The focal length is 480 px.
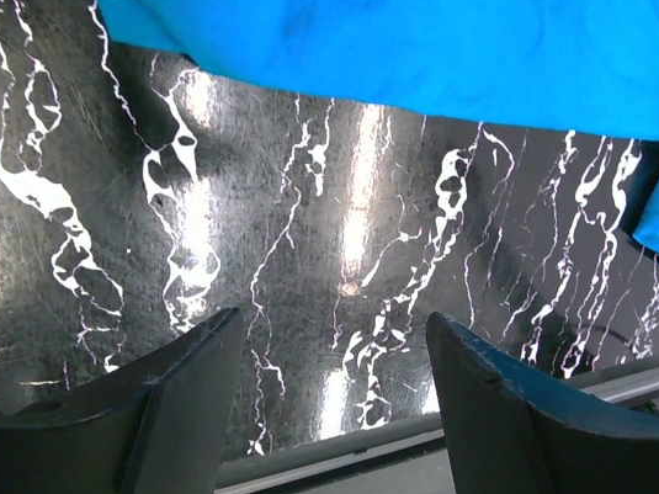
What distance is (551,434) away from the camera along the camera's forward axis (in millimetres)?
64

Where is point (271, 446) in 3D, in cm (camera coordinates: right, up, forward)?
(-3.8, -13.0, 31.0)

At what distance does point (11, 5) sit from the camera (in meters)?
0.175

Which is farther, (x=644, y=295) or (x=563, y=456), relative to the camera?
(x=644, y=295)

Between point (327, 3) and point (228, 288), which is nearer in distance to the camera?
point (327, 3)

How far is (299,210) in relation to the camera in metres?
0.256

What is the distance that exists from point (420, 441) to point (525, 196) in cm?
20.8

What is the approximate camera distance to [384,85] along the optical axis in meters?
0.236

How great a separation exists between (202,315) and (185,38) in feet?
0.447

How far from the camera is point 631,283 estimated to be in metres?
0.426

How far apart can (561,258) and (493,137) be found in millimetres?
133

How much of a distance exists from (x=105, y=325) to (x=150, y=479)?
17.4cm

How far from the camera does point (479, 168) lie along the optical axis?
29.8 cm

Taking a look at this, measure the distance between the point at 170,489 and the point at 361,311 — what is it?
21.8cm

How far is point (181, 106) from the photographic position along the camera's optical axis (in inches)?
8.35

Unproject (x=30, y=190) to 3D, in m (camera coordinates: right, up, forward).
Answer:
(-0.123, 0.023, 0.199)

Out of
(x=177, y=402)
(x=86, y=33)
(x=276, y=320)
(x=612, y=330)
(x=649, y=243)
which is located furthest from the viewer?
(x=612, y=330)

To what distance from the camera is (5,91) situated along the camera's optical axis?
183mm

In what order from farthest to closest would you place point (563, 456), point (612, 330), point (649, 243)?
point (612, 330) → point (649, 243) → point (563, 456)

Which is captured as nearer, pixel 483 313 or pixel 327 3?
pixel 327 3

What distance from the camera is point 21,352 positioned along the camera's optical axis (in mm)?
221

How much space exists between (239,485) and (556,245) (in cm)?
28.5

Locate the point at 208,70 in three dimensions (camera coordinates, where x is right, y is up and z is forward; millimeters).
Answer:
(-48, 70, 194)
